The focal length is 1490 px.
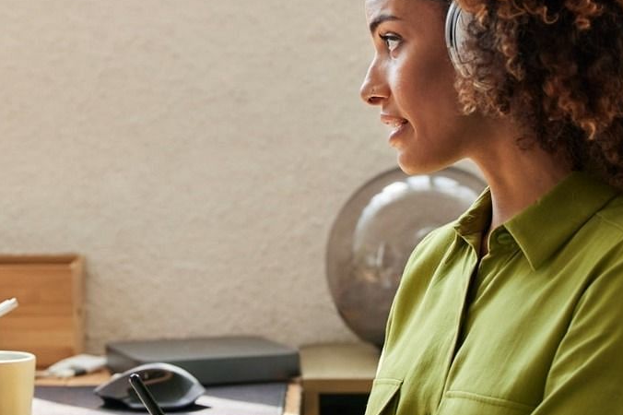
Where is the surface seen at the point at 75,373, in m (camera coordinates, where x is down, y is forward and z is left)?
(0.29, 2.59, 0.41)

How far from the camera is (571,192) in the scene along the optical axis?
1.57 m

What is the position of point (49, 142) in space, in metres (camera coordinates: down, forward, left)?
(-0.13, 2.86, 0.51)

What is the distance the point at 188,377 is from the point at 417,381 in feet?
2.34

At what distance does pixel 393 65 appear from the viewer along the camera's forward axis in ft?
5.61

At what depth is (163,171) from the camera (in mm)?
2888

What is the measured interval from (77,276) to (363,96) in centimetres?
118

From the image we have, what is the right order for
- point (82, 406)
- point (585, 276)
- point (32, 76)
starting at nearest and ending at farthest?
1. point (585, 276)
2. point (82, 406)
3. point (32, 76)

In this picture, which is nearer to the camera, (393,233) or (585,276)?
(585,276)

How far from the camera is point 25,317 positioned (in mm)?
2684

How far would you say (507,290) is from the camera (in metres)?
1.59

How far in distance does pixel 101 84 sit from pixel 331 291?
60 centimetres

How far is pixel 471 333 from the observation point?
5.25ft

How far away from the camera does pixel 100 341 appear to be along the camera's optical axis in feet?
9.49

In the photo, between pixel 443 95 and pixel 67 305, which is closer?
pixel 443 95

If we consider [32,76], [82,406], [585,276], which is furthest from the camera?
[32,76]

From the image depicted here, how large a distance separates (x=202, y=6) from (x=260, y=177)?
0.35 meters

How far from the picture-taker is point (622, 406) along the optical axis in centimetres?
135

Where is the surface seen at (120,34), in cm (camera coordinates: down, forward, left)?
(-33, 286, 37)

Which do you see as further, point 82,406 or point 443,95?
point 82,406

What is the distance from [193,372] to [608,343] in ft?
4.06

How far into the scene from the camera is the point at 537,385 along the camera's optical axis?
4.74 feet

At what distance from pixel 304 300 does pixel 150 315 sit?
30 centimetres
